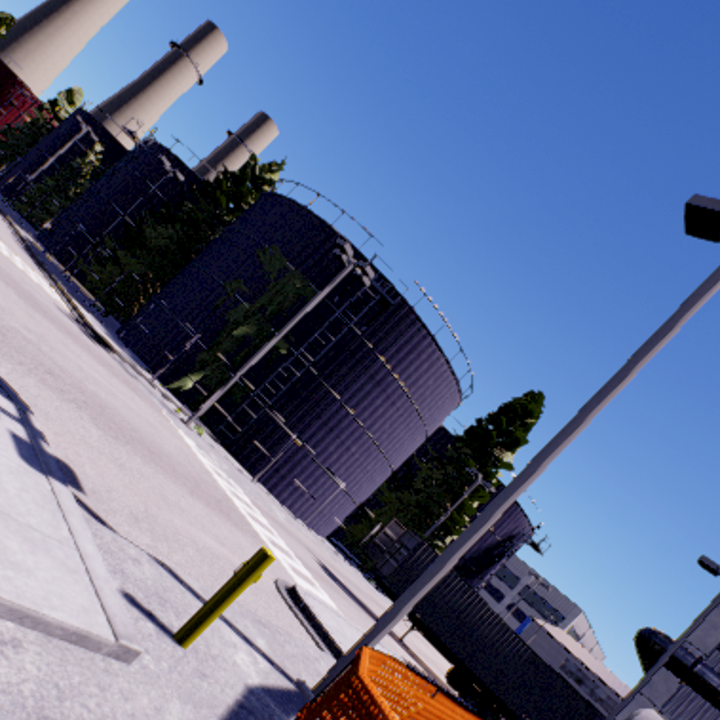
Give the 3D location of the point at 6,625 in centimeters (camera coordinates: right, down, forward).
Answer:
(-249, 187, 400)

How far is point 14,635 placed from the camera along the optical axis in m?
3.97

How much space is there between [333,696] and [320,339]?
2593 cm

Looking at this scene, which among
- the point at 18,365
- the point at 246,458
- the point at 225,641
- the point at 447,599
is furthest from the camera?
the point at 246,458

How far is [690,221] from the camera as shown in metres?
10.8

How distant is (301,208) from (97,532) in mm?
29389

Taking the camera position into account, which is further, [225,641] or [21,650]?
[225,641]

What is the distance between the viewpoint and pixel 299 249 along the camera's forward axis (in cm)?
3307

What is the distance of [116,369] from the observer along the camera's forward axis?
22.6 meters

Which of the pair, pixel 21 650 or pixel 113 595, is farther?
pixel 113 595

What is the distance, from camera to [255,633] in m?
8.56

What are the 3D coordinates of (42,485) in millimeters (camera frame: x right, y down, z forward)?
(-3405, 1362, 6300)

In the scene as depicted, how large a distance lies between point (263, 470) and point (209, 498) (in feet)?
40.4

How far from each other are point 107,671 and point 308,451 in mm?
27417

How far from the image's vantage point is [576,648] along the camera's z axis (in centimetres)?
6941

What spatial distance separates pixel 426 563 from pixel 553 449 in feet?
55.0

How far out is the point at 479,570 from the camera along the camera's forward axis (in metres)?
47.7

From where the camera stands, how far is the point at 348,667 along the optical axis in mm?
6810

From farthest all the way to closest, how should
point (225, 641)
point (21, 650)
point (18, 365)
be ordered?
1. point (18, 365)
2. point (225, 641)
3. point (21, 650)

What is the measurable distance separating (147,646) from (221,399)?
84.3 feet

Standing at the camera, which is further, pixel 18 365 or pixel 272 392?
pixel 272 392

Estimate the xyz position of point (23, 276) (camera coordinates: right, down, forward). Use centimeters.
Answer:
(-1254, -297, 2287)

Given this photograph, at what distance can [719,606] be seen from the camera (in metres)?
21.5
